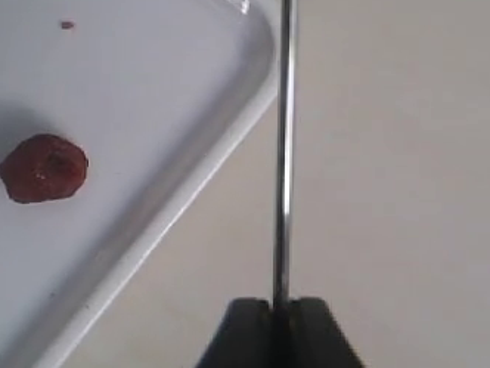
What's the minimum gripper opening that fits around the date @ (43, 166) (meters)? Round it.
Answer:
I'd estimate 0.03 m.
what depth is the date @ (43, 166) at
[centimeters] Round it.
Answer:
24 cm, roughly.
